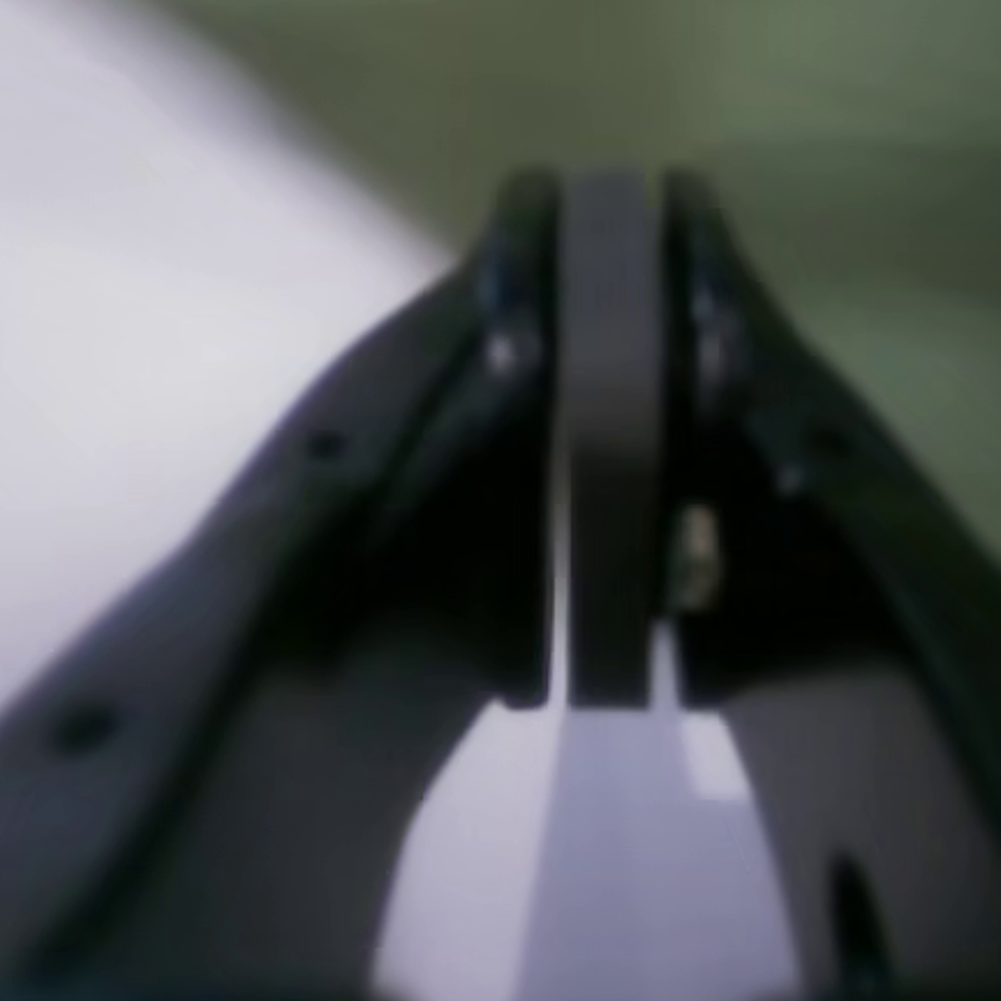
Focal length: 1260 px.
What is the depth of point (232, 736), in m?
0.064
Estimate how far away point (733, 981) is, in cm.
16.3
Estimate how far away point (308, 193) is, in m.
0.165
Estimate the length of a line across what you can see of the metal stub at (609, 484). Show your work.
True size ≈ 4.5 cm
Endpoints: (609, 174), (609, 706)
Apparent size = 706 − 174 = 532 px
